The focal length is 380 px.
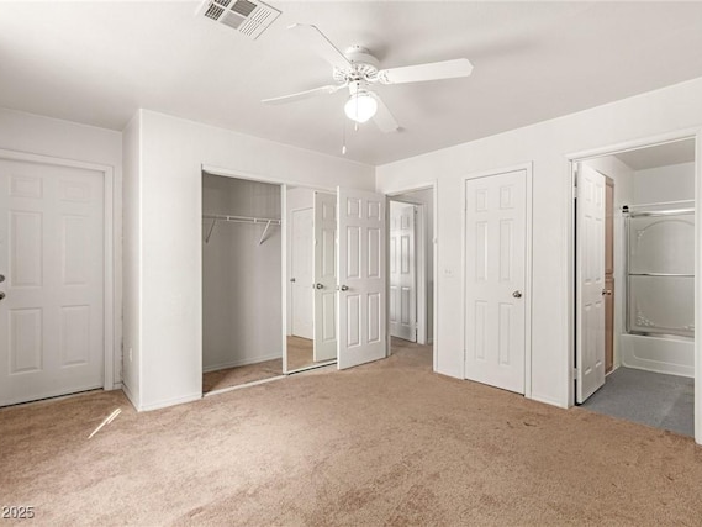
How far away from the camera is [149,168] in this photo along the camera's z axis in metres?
3.18

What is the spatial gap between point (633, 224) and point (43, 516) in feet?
19.7

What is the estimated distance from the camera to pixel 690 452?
2400mm

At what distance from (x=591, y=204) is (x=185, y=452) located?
3.84 m

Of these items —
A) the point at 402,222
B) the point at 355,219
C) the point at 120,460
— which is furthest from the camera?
the point at 402,222

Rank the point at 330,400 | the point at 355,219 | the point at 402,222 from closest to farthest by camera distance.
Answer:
1. the point at 330,400
2. the point at 355,219
3. the point at 402,222

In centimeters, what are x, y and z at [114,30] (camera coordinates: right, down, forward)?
(-124, -123, 204)

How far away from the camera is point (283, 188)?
161 inches

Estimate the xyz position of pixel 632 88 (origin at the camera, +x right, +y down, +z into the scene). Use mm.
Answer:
(1978, -1231, 2638)

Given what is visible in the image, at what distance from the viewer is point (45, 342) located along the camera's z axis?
3.42 metres

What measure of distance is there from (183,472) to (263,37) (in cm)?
249

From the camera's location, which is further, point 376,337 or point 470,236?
point 376,337

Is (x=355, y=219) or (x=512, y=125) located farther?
(x=355, y=219)

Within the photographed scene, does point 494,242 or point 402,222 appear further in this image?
point 402,222

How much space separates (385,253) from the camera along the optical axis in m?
4.81

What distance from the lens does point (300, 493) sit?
2016 millimetres

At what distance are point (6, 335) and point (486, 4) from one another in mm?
4219

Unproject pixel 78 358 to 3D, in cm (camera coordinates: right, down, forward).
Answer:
(-251, 88, 358)

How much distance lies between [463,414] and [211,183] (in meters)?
3.46

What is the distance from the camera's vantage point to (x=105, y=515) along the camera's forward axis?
186 cm

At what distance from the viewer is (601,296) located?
369 cm

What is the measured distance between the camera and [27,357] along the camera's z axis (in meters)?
3.35

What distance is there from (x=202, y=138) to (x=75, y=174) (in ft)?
4.02
